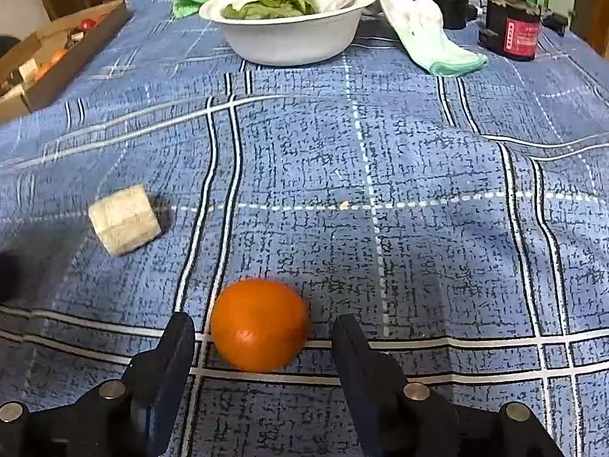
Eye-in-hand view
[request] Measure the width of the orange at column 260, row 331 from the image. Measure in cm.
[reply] 3.6 cm.
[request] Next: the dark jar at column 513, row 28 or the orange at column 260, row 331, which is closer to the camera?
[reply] The orange.
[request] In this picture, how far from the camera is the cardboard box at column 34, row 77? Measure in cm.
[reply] 32.8 cm.
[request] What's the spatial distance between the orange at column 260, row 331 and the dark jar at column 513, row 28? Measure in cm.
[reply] 33.7 cm.
